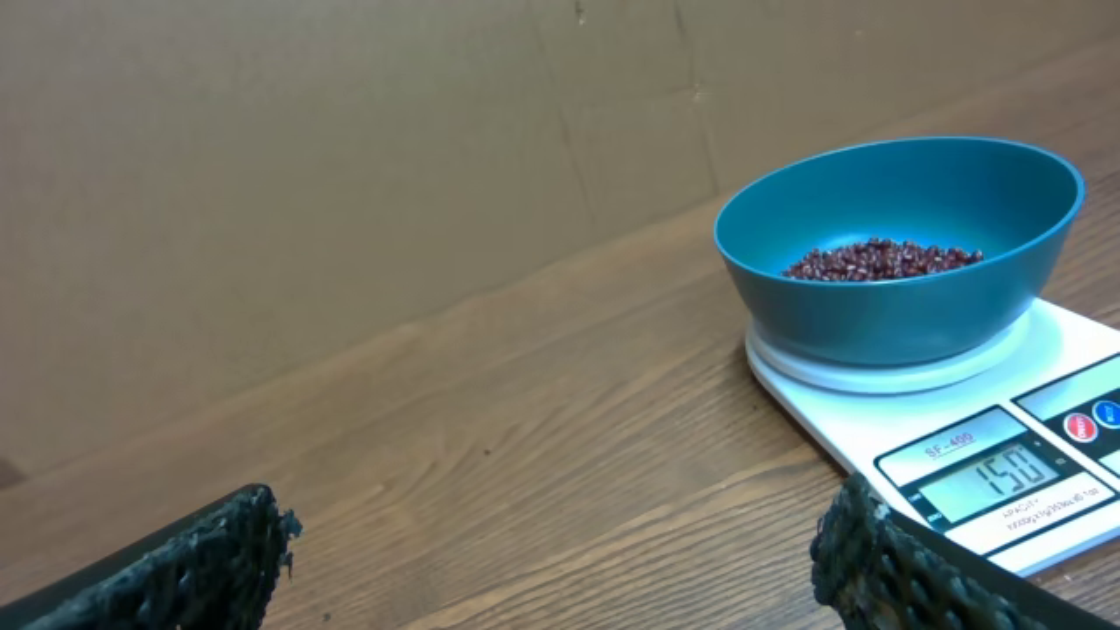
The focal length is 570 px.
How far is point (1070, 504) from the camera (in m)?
0.223
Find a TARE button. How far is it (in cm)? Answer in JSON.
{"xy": [1078, 426], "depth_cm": 24.6}
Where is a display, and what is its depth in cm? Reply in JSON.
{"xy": [1005, 473], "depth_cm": 24.0}
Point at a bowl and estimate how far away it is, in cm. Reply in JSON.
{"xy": [973, 193], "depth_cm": 32.2}
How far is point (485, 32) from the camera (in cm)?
52.5
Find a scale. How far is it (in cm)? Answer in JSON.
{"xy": [977, 431], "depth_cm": 25.7}
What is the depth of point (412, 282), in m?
0.601
